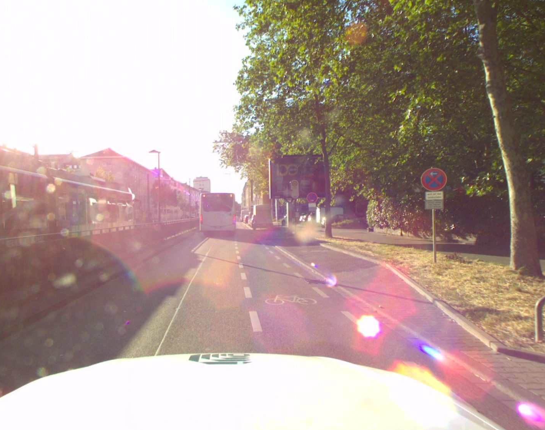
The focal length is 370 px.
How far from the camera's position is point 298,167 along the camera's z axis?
82.7ft

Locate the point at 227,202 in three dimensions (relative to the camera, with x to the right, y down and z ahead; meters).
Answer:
(-3.23, -0.85, 25.45)

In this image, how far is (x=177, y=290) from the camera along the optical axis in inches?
289

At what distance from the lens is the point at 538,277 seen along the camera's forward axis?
8.49m

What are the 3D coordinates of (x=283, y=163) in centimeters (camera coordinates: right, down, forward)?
(53, -339, 2515)

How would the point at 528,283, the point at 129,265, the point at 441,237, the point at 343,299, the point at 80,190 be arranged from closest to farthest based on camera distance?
the point at 343,299 → the point at 528,283 → the point at 129,265 → the point at 80,190 → the point at 441,237

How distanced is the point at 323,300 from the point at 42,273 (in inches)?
198

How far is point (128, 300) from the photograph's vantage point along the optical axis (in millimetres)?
6406

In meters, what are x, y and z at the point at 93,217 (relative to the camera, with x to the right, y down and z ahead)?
(-7.95, 0.09, 15.45)

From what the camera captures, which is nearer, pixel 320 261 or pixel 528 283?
pixel 528 283

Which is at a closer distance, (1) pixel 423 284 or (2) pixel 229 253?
(1) pixel 423 284

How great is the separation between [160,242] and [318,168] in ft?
41.6

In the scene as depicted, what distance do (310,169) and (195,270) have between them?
1656 cm

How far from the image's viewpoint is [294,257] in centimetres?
1323

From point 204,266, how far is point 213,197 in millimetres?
14804

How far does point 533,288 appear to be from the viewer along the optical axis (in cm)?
729

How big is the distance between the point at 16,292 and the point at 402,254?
35.2 ft

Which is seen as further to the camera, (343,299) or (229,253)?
(229,253)

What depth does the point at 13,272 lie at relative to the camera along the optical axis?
17.3 feet

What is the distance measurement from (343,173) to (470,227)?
985cm

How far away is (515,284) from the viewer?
7490 mm

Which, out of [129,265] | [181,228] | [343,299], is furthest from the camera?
[181,228]

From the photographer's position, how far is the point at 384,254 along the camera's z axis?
12.8 metres
